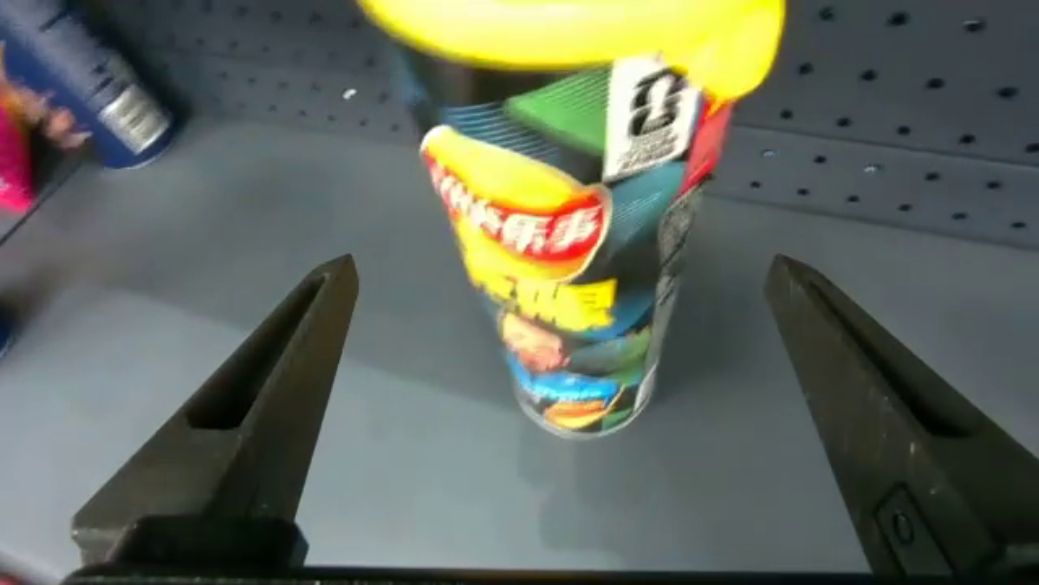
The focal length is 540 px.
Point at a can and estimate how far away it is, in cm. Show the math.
Pixel: (73, 80)
Edges: (35, 119), (113, 47)
Span in the image = sqrt((113 - 35)^2 + (119 - 47)^2) = 106 px
True span ≈ 6.5 cm
Depth = focal length * true span / span in the image = 540 * 6.5 / 106 = 33.1 cm
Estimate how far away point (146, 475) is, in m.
0.069
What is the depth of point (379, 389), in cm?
27.3
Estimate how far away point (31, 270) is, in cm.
33.7
